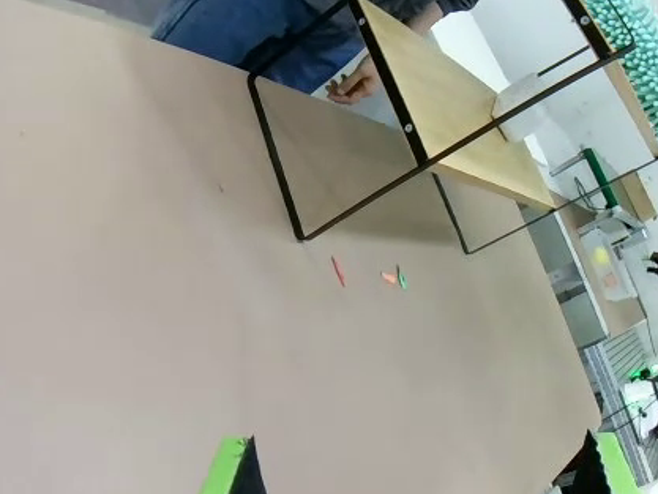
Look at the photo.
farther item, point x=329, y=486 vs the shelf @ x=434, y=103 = shelf @ x=434, y=103
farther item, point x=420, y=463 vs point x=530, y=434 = point x=530, y=434
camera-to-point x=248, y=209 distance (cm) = 56.6
